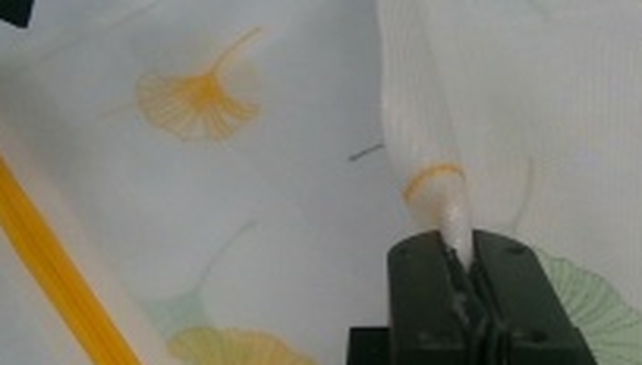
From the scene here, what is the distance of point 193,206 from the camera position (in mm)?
240

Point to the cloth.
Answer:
(439, 190)

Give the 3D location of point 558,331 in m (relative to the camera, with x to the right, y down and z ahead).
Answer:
(0.028, 0.018, 0.077)

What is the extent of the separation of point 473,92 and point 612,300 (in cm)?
9.5

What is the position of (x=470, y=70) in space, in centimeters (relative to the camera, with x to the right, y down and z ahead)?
(5.7, -4.2, 26.0)

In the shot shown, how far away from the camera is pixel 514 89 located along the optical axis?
25.0 cm

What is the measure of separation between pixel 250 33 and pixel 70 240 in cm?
11.1

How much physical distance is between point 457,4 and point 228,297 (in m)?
0.155

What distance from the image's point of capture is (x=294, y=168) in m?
0.243

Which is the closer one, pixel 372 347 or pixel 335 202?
pixel 372 347

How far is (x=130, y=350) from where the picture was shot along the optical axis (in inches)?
8.19

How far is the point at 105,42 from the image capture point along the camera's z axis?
301 millimetres

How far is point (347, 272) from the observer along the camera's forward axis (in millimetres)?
213

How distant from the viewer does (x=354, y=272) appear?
0.213 metres

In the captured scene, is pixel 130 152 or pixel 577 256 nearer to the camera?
pixel 577 256

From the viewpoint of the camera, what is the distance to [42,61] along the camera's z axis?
0.298 m

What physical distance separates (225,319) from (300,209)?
0.045 meters

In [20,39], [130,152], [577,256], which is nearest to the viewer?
[577,256]
